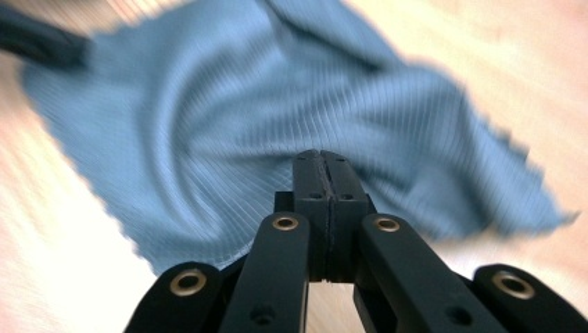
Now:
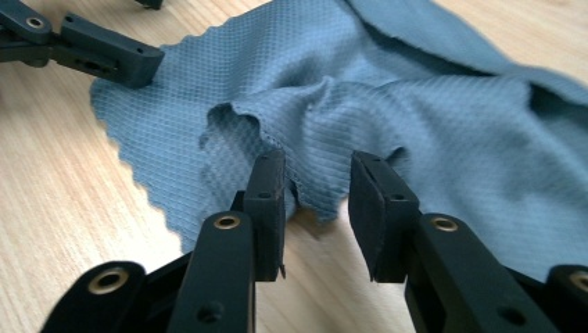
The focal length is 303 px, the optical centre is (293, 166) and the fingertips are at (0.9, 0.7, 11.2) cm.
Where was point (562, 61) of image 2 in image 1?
[446, 61]
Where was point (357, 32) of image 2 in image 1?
[270, 28]
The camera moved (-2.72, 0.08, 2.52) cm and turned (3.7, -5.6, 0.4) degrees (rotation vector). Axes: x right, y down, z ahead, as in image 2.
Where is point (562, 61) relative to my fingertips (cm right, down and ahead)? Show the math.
In image 1: (446, 61)
Lens distortion: small
Without the rotation = (446, 61) rotated by (-3.7, 5.6, -0.4) degrees = (481, 76)
Parallax in x = 481 - 562 = -81 px
Pixels from centre = 481 - 293 = 188 px
Depth = (focal length × move right - pixels from centre × move ahead) / parallax = (303 × (-2.72) - 188 × 2.52) / (-81) = (-824.16 - 473.76) / (-81) = -1297.92 / (-81) = 16.0 cm
Right of the camera ≈ 14.4 cm
Down from the camera ≈ -5.6 cm
From the fingertips = (right, down, depth) - fingertips = (14.4, -5.6, 16.0) - (0.9, 0.7, 11.2) = (13.5, -6.3, 4.8) cm
Would the fingertips close on that exact spot? no
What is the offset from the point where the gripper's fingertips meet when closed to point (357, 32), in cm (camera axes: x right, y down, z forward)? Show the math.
In image 1: (270, 28)
Lens distortion: small
Without the rotation = (270, 28) rotated by (-3.7, 5.6, -0.4) degrees = (299, 51)
Parallax in x = 299 - 357 = -58 px
Pixels from centre = 299 - 293 = 6 px
Depth = (focal length × move right - pixels from centre × move ahead) / parallax = (303 × (-2.72) - 6 × 2.52) / (-58) = (-824.16 - 15.12) / (-58) = -839.28 / (-58) = 14.5 cm
Right of the camera = (x - centre x) × depth / focal length = (357 - 293) × 14.5 / 303 = 3.1 cm
Down from the camera = (y - centre y) × depth / focal length = (32 - 166) × 14.5 / 303 = -6.4 cm
From the fingertips = (right, down, depth) - fingertips = (3.1, -6.4, 14.5) - (0.9, 0.7, 11.2) = (2.2, -7.1, 3.3) cm
Would the fingertips close on that exact spot? no
